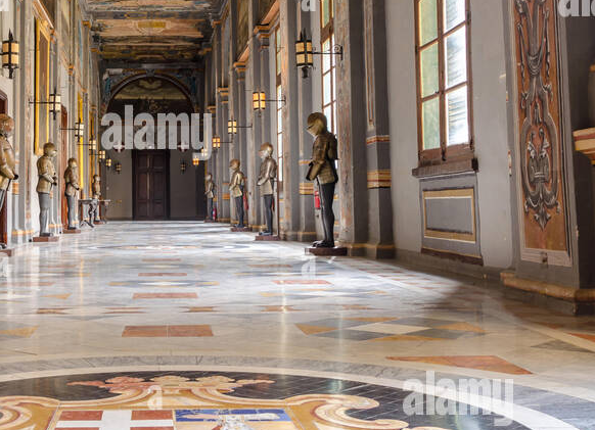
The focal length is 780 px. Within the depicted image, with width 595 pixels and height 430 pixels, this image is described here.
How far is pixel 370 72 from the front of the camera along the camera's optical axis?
10308mm

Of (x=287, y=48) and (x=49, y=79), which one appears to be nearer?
(x=287, y=48)

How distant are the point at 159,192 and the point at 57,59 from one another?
1938 centimetres

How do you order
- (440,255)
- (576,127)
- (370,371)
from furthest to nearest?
1. (440,255)
2. (576,127)
3. (370,371)

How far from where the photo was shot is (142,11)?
95.2 feet

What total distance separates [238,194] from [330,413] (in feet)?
61.9

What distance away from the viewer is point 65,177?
19.7m

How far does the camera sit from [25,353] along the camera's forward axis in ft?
11.4

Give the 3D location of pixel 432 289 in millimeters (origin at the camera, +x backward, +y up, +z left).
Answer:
(-6631, -593, -1054)

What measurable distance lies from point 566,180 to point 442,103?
11.4ft

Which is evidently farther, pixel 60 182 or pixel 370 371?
pixel 60 182

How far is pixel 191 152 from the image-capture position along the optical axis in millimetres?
38765

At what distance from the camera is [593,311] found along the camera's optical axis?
202 inches

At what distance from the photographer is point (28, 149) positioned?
1484cm

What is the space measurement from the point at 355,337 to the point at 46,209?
11.7 m

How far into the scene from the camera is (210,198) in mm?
32122

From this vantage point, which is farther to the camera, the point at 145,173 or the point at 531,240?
the point at 145,173

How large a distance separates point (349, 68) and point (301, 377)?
26.1ft

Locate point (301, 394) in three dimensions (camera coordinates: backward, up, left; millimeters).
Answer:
(-2811, -627, -2)

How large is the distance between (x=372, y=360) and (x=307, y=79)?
1146 cm

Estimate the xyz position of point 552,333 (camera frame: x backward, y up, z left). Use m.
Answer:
(-4.43, -0.61, -1.30)

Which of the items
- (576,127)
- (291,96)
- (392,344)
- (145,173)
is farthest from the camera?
(145,173)

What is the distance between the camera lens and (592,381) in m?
3.22
